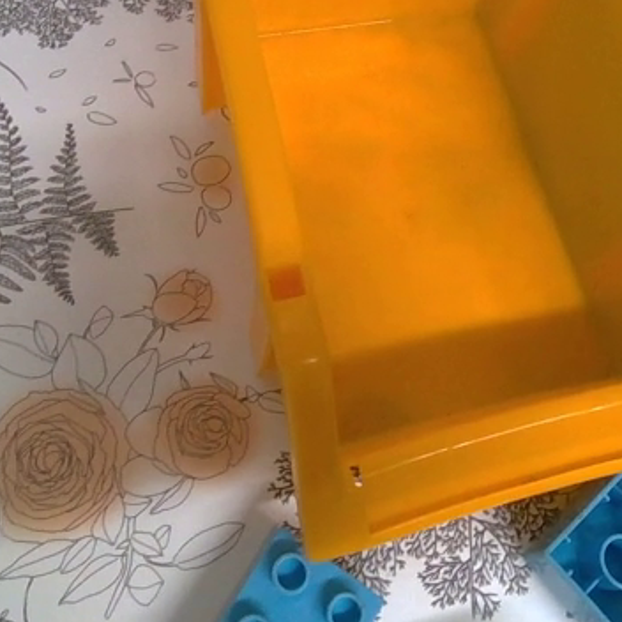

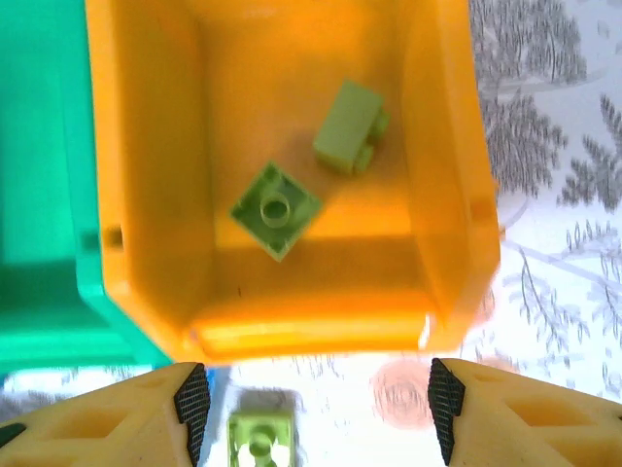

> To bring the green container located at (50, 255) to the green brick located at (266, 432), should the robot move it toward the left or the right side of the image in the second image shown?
right
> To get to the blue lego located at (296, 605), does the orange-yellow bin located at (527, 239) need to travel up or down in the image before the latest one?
down
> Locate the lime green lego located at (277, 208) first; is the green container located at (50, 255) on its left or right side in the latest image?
left
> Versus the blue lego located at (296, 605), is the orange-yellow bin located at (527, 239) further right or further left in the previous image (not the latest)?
right
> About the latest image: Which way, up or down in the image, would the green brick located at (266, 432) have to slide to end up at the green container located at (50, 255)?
up
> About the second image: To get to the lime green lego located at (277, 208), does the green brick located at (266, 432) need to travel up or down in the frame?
up
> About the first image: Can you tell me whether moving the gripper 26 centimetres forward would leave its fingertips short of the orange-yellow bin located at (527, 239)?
no
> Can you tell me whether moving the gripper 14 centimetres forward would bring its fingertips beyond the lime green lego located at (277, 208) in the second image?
yes
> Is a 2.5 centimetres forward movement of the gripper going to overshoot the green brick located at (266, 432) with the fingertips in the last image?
no
